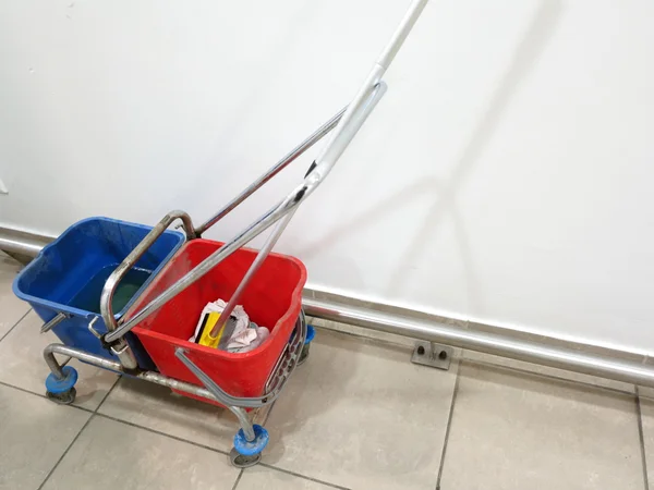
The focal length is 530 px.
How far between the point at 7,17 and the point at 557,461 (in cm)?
141

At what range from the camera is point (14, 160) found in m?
1.36

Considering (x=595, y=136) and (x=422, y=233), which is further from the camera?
(x=422, y=233)

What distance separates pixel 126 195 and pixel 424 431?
89cm

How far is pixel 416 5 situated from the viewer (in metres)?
0.65

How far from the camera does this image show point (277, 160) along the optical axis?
1080 millimetres

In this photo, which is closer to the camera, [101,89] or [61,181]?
[101,89]

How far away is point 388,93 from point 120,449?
891 millimetres

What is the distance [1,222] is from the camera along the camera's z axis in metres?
1.57

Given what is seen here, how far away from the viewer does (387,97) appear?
917 millimetres

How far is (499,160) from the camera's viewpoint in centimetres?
94

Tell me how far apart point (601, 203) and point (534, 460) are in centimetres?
52

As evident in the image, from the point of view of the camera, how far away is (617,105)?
824 millimetres

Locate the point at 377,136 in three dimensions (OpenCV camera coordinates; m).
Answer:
(0.09, -0.20, 0.98)

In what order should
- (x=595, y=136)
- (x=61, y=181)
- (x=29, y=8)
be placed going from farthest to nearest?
(x=61, y=181) > (x=29, y=8) > (x=595, y=136)

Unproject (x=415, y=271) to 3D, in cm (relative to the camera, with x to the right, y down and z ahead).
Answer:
(20, 6, 117)

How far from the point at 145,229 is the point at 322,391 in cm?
53

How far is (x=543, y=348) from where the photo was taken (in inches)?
44.0

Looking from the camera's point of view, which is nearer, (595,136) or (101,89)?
(595,136)

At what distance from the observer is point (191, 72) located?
101cm

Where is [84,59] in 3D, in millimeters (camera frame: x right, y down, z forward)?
(-497, -381, 1078)

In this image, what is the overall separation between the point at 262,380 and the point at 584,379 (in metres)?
0.72

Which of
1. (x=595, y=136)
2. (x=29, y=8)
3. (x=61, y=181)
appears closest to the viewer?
(x=595, y=136)
